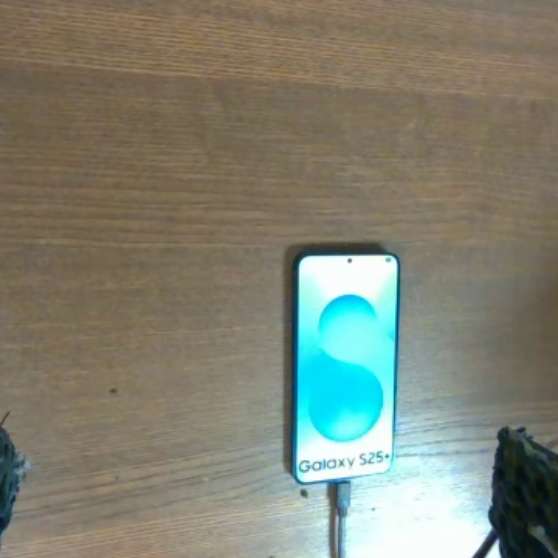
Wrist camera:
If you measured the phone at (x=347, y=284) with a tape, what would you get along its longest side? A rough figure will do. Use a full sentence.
The true length of the phone at (x=347, y=284), not its pixel size, is 156mm.
